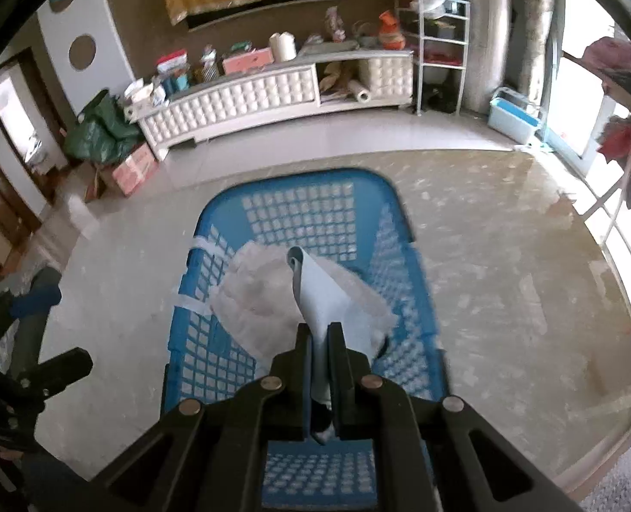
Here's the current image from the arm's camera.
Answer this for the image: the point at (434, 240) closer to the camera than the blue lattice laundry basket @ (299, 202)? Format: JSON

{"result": false}

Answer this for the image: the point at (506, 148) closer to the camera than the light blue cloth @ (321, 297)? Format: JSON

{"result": false}

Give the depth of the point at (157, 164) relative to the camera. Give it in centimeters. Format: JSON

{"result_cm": 149.7}

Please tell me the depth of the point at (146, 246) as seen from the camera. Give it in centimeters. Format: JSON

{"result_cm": 39.6}

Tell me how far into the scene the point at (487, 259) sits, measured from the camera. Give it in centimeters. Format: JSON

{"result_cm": 29.1}

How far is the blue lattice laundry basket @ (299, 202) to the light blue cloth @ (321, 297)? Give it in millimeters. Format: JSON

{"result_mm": 134}

